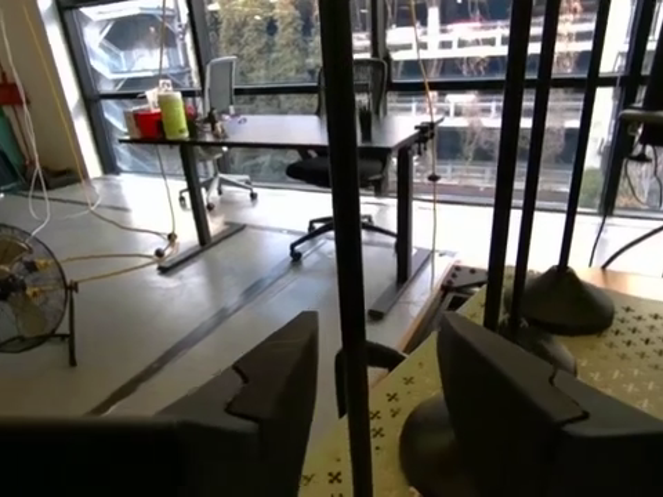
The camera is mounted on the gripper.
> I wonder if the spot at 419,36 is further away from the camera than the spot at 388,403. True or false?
True.
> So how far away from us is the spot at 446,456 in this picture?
Around 0.18 metres.
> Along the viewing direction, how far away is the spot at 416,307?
Roughly 2.09 metres.
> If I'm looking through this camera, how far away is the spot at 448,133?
Depth: 3.19 metres.
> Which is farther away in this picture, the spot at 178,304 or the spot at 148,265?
The more distant is the spot at 148,265.
